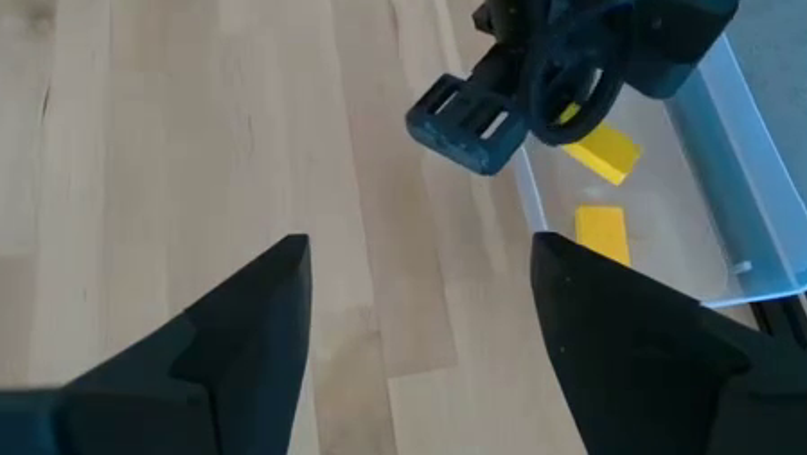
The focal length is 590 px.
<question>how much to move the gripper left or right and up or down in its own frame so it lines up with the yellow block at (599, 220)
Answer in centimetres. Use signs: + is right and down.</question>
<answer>(+14, +11)</answer>
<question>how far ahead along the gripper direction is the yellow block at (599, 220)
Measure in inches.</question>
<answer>10</answer>
